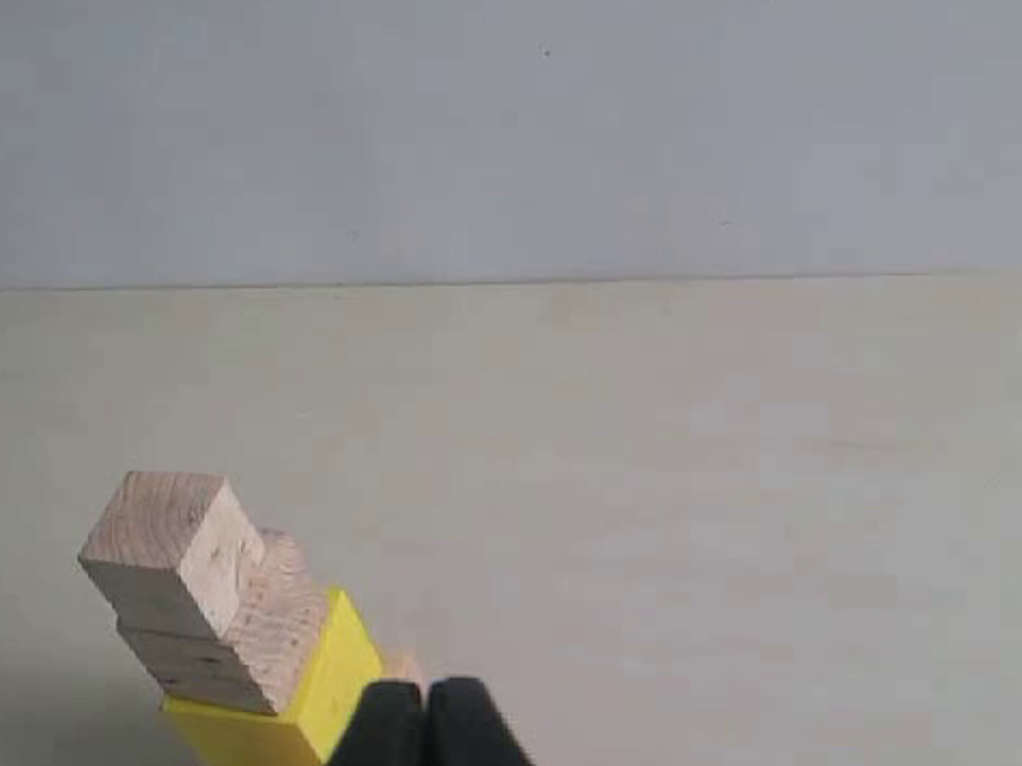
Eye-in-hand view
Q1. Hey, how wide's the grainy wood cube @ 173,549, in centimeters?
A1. Roughly 5.3 cm.

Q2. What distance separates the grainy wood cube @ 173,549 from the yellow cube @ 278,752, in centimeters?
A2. I get 11.4 cm.

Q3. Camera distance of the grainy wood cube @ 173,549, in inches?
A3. 13.0 in.

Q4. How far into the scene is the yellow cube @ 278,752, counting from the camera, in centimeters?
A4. Depth: 40.4 cm.

